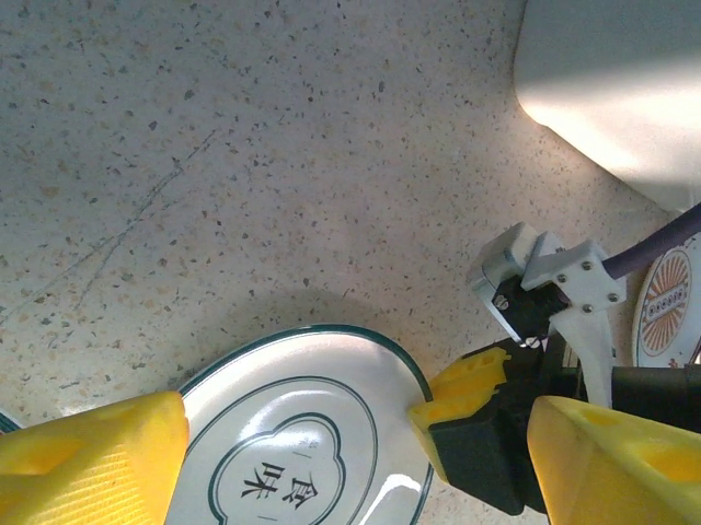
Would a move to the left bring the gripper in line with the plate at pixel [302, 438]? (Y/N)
Y
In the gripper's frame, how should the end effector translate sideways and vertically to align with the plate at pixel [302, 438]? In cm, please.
2.7 cm left; 10.5 cm down
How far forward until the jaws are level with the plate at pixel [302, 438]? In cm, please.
about 8.4 cm
